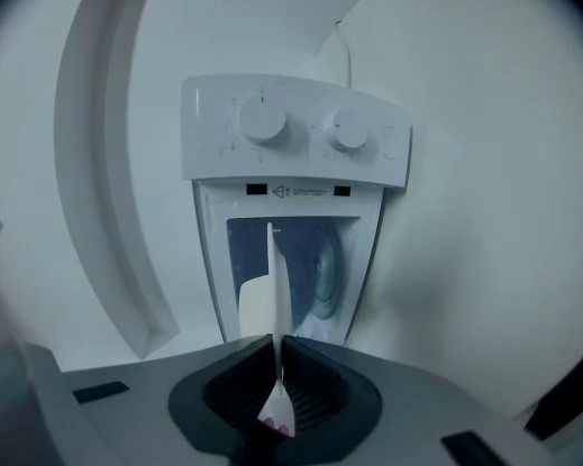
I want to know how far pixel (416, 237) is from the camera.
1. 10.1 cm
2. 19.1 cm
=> 2. 19.1 cm
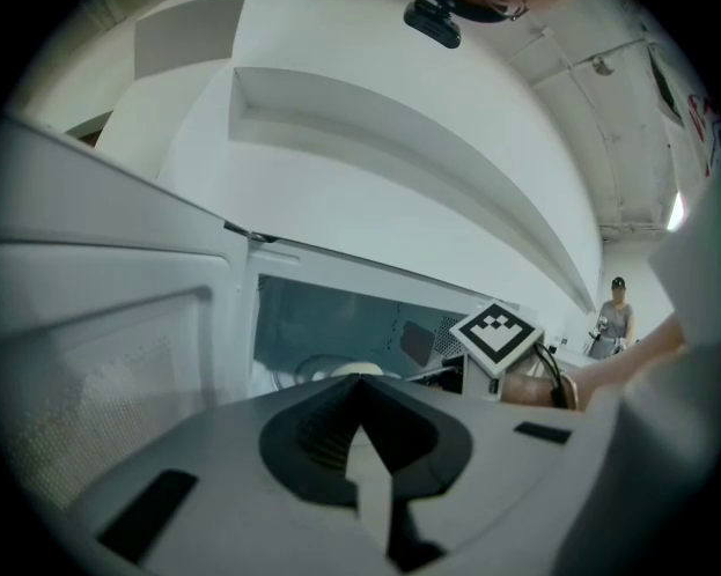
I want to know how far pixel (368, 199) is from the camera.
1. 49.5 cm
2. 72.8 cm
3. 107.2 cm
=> 1. 49.5 cm
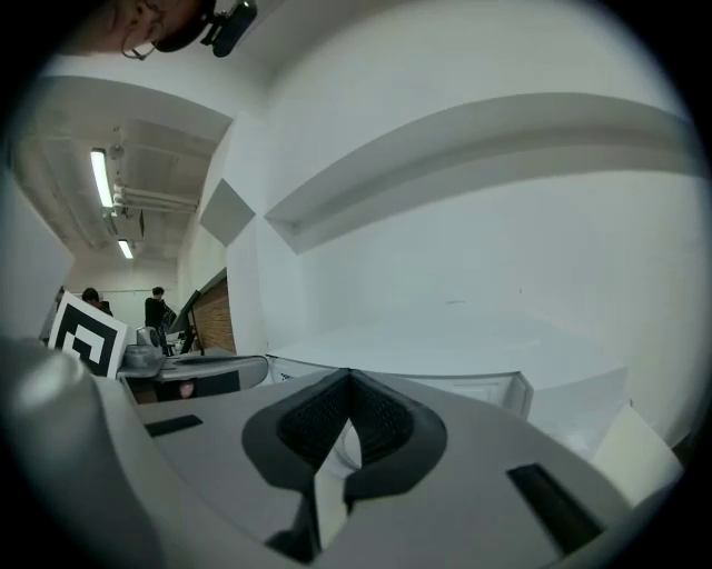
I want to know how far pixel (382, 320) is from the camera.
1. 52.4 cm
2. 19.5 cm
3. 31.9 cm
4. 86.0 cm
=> 1. 52.4 cm
